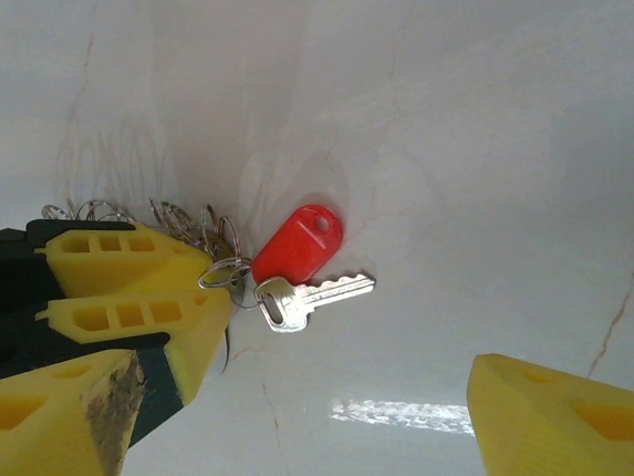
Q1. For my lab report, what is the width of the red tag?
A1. approx. 2.2 cm

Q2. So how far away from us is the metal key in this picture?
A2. approx. 17.5 cm

